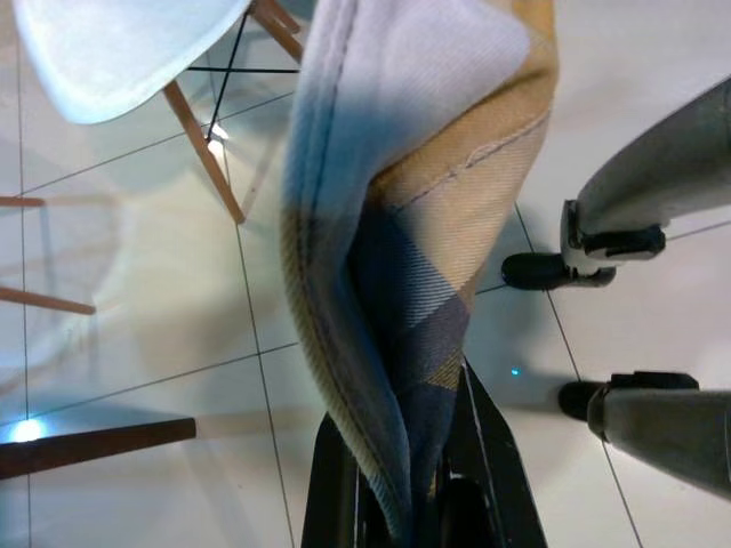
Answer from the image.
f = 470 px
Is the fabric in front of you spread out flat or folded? Folded over
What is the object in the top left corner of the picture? It is a white chair with wooden legs.
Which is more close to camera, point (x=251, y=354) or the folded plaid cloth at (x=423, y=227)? the folded plaid cloth at (x=423, y=227)
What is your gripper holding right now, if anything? My gripper is holding a plaid cloth in yellow, white and dark blue.
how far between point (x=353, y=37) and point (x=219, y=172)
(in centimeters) 83.3cm
